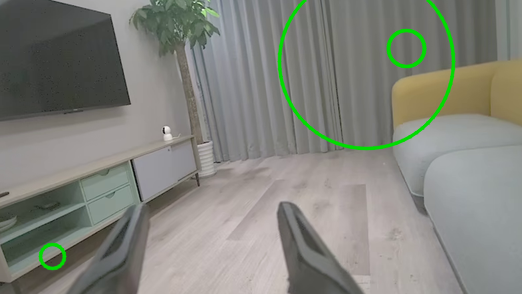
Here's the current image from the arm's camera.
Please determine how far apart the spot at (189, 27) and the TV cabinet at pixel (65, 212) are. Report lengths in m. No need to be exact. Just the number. 2.2
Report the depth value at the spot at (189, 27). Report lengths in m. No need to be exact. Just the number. 3.2
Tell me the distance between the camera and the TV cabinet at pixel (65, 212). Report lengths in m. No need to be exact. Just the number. 1.6
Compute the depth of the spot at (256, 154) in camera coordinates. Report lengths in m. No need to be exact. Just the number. 4.1
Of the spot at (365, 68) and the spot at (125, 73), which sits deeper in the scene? spot at (365, 68)
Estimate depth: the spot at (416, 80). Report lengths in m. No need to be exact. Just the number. 2.8
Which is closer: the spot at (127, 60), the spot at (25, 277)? spot at (25, 277)
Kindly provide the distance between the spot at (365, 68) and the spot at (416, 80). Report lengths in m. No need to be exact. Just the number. 0.9
